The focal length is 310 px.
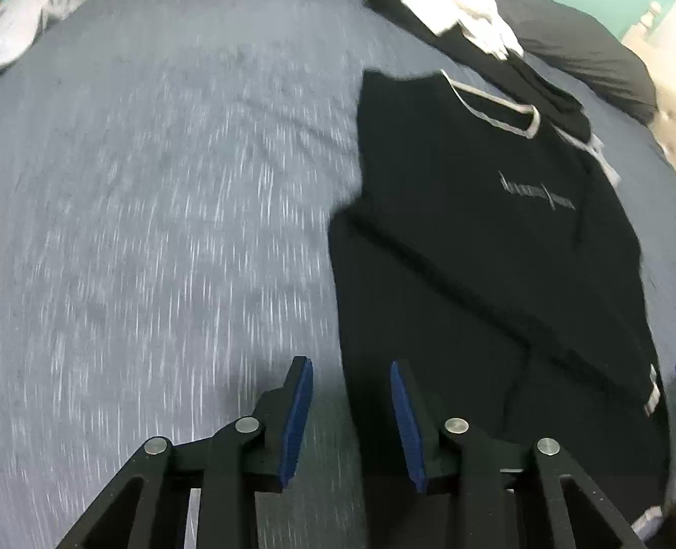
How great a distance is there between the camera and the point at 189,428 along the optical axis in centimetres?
15.2

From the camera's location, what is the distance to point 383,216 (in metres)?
0.23

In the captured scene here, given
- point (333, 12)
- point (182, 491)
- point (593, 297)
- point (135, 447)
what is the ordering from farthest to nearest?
point (333, 12)
point (593, 297)
point (135, 447)
point (182, 491)

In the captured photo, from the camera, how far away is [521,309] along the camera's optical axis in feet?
0.72

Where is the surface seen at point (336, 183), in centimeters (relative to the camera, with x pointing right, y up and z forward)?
(-0.1, 7.3, 24.5)

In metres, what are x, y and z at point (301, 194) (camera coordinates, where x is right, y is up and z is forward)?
(-0.029, 0.062, 0.234)

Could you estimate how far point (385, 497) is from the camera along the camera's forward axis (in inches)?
6.12

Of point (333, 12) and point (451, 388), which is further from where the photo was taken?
point (333, 12)

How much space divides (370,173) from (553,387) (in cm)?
23.7

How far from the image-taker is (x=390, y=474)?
162 millimetres

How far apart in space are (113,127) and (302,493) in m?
0.35

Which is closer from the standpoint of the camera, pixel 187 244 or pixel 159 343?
pixel 159 343

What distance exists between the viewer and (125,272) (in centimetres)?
18.0

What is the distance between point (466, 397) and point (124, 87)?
45.9 cm

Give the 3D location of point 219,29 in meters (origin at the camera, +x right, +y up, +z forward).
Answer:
(-0.179, 0.364, 0.333)

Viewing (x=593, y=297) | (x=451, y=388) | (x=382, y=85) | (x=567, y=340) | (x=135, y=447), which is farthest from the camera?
(x=382, y=85)

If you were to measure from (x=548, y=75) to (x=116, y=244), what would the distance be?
3.062ft

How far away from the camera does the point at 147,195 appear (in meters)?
0.21

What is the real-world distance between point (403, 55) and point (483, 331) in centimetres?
40.5

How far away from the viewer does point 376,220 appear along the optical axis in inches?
9.02

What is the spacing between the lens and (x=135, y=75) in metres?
0.27

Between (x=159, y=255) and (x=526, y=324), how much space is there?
28.0 centimetres

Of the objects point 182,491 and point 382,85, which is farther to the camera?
point 382,85
